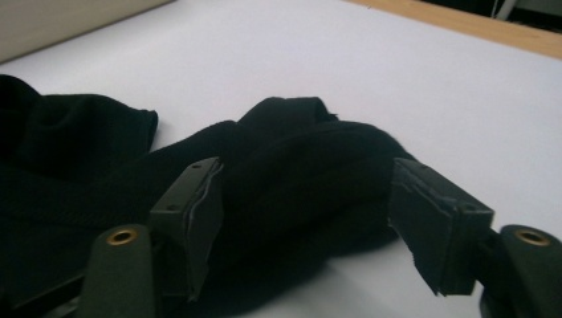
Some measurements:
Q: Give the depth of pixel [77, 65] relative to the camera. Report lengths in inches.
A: 9.9in
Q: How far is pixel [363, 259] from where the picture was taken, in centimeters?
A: 12.5cm
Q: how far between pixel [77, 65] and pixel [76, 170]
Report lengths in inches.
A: 5.2in
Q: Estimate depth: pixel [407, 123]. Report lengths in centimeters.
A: 18.7cm
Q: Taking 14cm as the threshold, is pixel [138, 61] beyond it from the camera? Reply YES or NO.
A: YES
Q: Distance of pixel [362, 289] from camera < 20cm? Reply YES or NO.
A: YES
